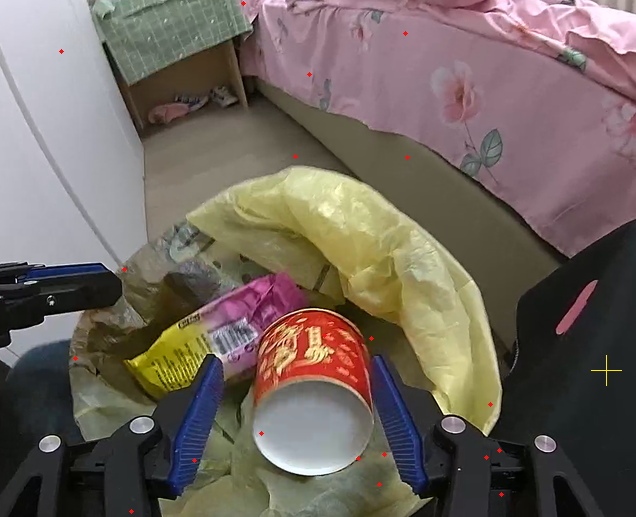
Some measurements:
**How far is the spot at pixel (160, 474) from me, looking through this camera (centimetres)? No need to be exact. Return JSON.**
{"value_cm": 6}

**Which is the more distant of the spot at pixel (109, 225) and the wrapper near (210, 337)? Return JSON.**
{"value": "spot at pixel (109, 225)"}

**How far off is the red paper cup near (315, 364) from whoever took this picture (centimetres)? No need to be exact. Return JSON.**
{"value_cm": 13}

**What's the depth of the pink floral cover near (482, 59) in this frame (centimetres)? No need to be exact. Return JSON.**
{"value_cm": 39}

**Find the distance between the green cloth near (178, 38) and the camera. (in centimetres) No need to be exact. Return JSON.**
{"value_cm": 115}

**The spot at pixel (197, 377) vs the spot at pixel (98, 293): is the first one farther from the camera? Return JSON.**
{"value": false}

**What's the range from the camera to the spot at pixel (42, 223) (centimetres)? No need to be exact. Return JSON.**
{"value_cm": 37}

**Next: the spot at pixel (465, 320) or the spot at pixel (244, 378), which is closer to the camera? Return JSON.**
{"value": "spot at pixel (465, 320)"}

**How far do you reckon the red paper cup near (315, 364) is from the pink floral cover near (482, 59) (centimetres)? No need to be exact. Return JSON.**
{"value_cm": 50}

